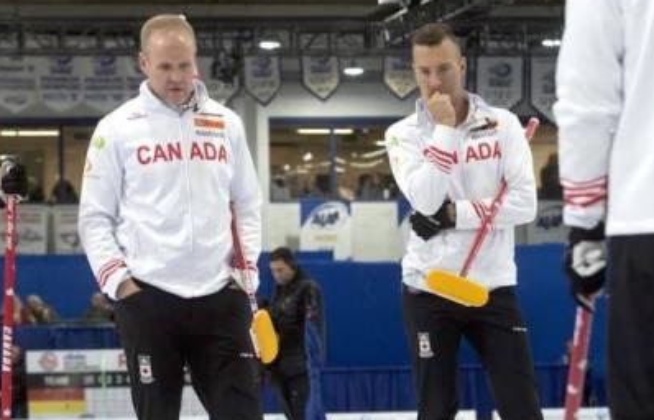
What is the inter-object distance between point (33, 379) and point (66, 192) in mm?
8969

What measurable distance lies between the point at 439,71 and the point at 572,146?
2831 millimetres

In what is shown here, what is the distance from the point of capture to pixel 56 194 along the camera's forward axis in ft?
102

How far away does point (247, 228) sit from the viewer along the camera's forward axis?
6442mm

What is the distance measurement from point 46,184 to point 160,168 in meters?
27.1

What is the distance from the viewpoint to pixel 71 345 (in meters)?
22.8

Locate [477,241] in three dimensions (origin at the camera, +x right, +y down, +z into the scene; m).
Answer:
(0.52, 0.11, 6.66)

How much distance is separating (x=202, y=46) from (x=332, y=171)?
15.2 ft

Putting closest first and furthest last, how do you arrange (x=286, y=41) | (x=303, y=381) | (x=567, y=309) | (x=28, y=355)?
1. (x=303, y=381)
2. (x=28, y=355)
3. (x=567, y=309)
4. (x=286, y=41)

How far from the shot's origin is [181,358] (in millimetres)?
6290

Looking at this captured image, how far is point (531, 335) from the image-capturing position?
25793 mm

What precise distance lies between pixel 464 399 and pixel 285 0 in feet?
24.3

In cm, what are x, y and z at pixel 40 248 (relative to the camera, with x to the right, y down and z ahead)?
(-442, 59, 2971)

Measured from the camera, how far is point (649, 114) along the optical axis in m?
3.92

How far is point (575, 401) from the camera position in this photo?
4478 millimetres

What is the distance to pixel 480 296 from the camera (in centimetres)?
658

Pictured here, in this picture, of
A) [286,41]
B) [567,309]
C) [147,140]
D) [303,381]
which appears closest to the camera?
[147,140]

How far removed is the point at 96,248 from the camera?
6208 mm

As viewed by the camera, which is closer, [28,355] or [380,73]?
[28,355]

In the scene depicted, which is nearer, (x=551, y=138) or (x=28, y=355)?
(x=28, y=355)

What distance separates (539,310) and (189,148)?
66.7ft

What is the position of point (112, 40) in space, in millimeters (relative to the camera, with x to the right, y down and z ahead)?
(-3361, -2665, 30180)

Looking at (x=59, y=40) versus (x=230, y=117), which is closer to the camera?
(x=230, y=117)
